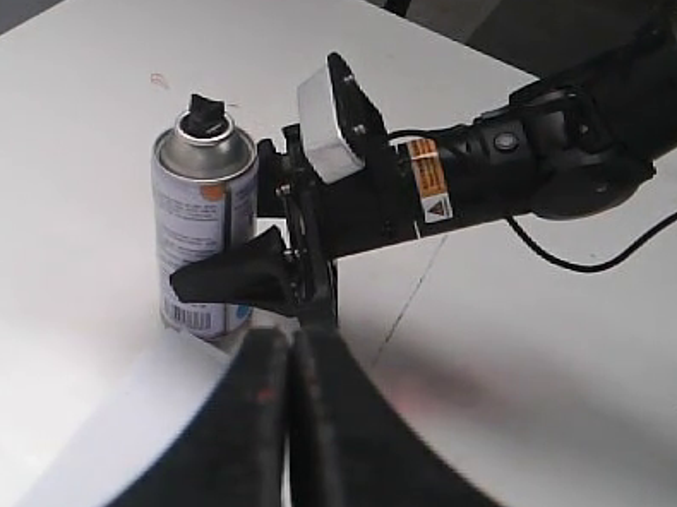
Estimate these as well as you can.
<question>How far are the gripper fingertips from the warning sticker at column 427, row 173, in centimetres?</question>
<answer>31.0</answer>
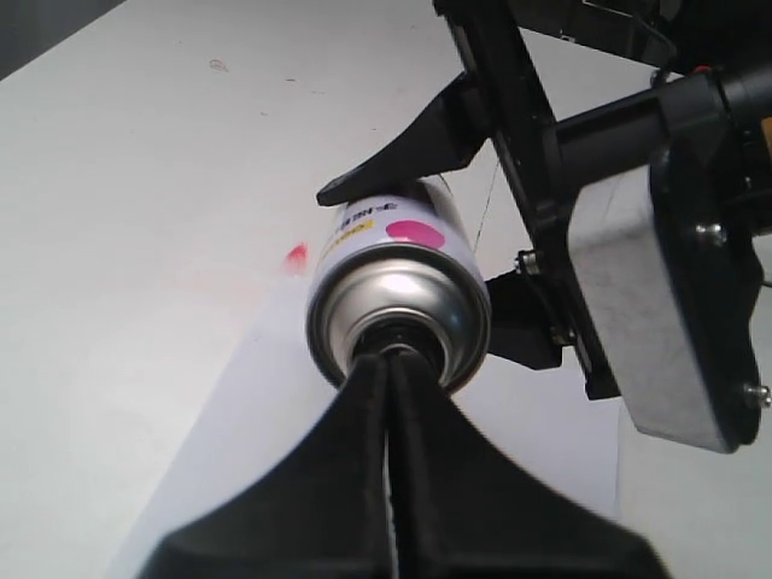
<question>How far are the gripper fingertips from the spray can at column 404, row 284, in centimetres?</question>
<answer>4.5</answer>
